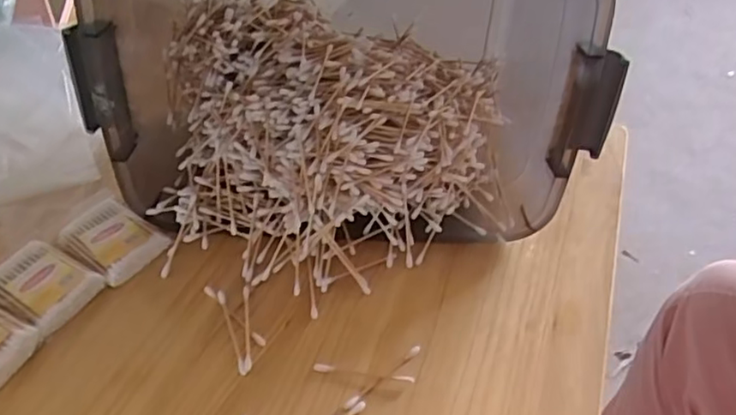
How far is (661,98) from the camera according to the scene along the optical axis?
1.66 metres

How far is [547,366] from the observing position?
464mm

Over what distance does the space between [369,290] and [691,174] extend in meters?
1.27

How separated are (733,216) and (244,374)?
4.297 ft

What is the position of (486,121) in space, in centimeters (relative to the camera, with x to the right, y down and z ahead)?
(10.9, -8.0, 55.5)

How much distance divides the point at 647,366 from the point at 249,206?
1.338ft

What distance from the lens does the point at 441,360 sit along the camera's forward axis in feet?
1.49

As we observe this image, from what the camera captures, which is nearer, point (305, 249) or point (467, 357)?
point (467, 357)

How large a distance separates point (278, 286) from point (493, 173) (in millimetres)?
226

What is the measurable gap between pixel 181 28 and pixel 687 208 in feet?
4.10

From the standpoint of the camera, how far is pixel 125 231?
0.51 meters

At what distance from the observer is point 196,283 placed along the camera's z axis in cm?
49.6

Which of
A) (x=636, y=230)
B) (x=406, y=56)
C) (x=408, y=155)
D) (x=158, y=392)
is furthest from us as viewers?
(x=636, y=230)

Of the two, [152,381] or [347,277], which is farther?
[347,277]

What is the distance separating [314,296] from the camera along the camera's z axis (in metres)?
0.49

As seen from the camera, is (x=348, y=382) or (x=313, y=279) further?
(x=313, y=279)

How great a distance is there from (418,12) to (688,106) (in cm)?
113.5

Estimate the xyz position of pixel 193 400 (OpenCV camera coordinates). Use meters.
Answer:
(-0.119, 0.131, 0.428)

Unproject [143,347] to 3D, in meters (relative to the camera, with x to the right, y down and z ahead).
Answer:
(-0.165, 0.102, 0.458)

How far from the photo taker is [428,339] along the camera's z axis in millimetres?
467

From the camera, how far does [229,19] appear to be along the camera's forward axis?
52.7cm

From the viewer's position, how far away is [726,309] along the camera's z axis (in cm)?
49.9

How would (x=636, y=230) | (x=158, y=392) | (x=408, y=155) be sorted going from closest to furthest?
(x=158, y=392)
(x=408, y=155)
(x=636, y=230)
